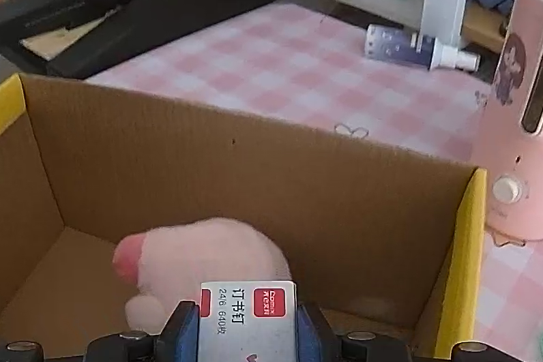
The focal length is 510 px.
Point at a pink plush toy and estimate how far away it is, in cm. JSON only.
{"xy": [168, 261], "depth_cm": 20.7}
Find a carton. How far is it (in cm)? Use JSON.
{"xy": [2, 227], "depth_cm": 26.3}
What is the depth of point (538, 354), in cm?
24.4
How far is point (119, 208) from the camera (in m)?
0.285
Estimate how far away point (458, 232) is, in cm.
18.4
